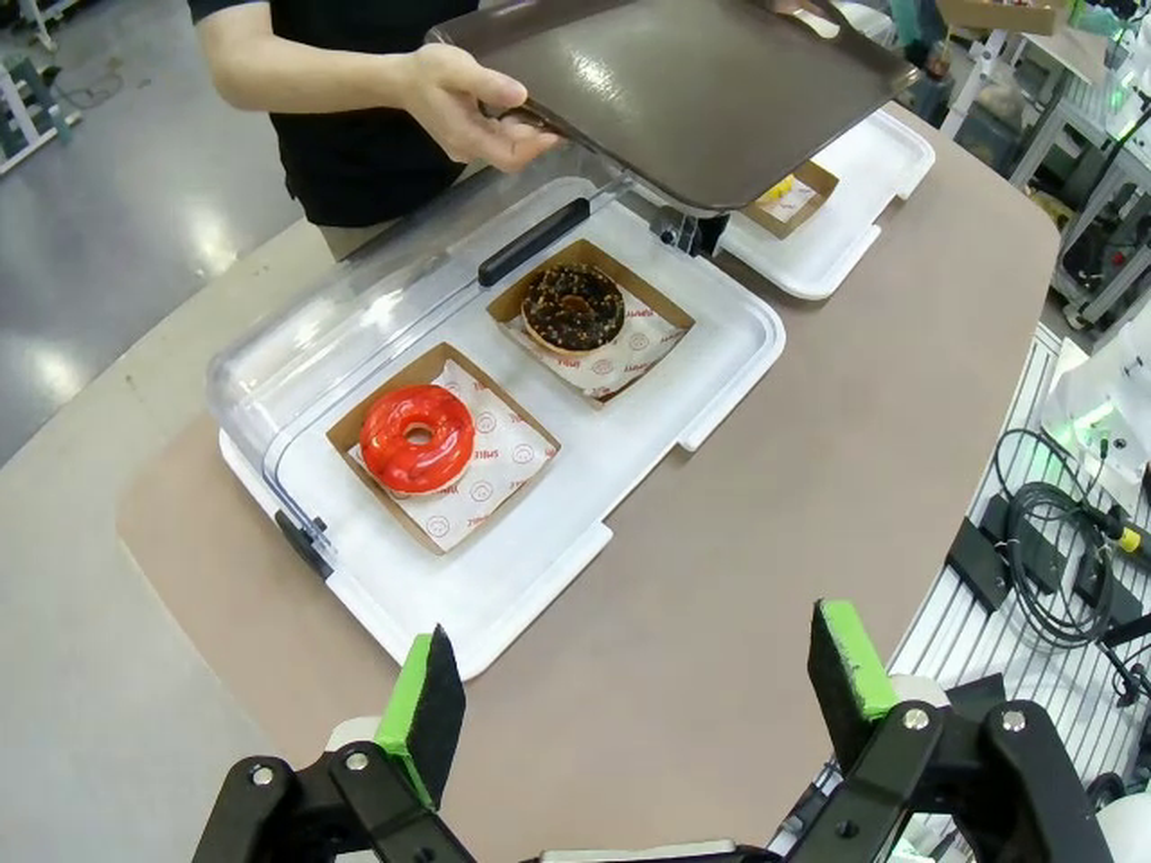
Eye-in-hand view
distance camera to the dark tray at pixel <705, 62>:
0.469 m.
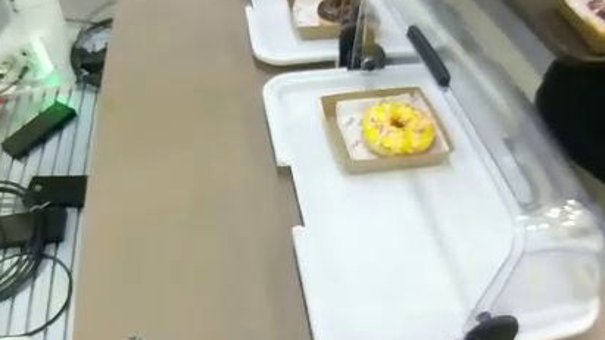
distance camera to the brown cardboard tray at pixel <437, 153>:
0.631 m.
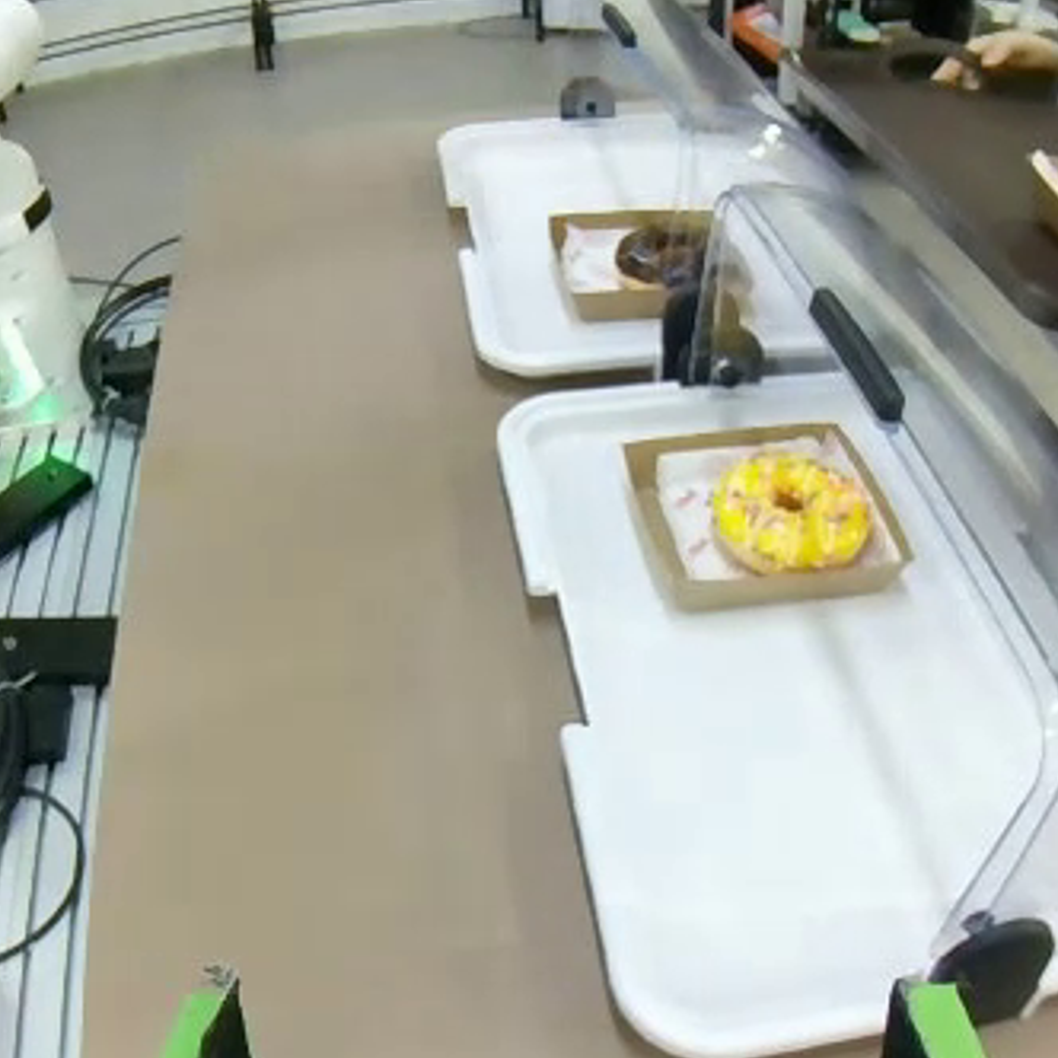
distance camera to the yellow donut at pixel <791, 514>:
0.650 m.
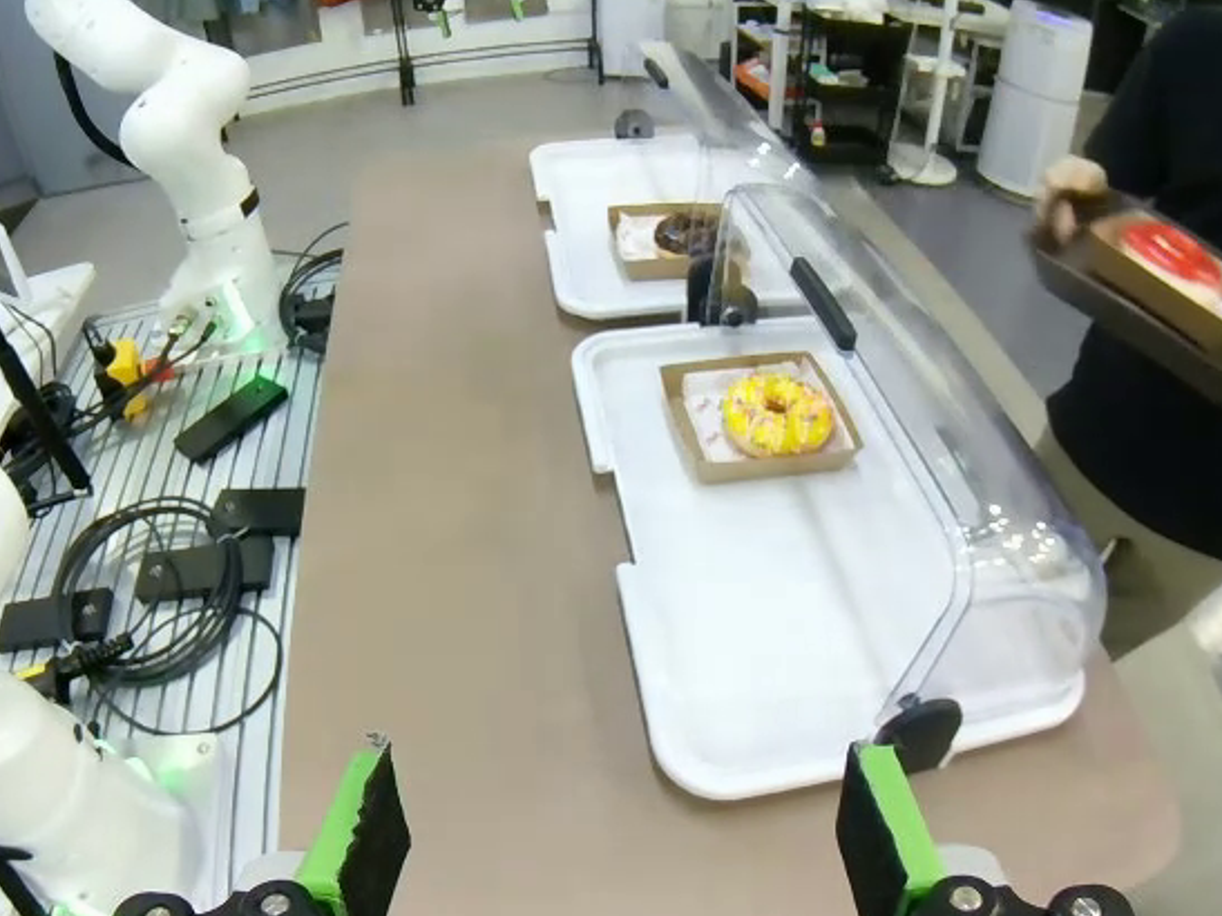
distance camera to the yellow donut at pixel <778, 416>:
0.650 m.
